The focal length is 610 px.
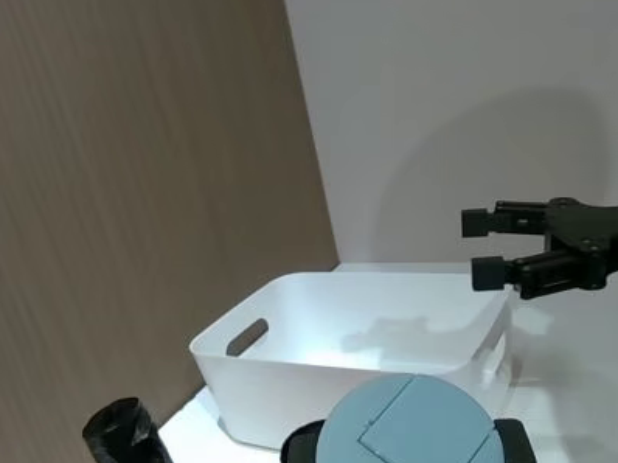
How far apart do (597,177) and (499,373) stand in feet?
1.31

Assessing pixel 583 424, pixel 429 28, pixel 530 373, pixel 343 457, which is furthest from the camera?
pixel 429 28

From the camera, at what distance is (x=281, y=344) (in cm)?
75.0

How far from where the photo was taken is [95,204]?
2.146 ft

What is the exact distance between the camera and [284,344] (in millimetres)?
755

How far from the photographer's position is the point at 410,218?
1003mm

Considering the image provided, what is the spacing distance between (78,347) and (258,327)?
0.22m

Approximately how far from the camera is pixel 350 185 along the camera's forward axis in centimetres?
103.1

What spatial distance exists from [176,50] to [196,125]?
0.09 metres

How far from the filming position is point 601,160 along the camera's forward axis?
835 mm

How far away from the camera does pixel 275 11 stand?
0.95 meters

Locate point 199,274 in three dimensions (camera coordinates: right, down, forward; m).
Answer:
(-0.134, 0.054, 0.782)

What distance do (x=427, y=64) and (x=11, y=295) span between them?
62.7 centimetres

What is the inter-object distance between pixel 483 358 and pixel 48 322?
0.41m

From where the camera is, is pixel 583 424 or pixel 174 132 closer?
pixel 583 424

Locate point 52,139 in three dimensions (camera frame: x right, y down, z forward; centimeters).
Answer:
(-24.1, -8.7, 61.4)

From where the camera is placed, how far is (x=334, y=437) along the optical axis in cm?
16.2

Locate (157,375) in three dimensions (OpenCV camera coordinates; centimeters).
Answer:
(-17.0, 16.4, 71.5)

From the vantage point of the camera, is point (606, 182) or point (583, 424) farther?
point (606, 182)

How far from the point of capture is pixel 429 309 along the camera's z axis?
691mm

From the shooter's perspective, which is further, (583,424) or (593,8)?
(593,8)

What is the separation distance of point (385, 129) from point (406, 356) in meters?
0.40

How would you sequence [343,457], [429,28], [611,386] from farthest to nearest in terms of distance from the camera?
[429,28]
[611,386]
[343,457]
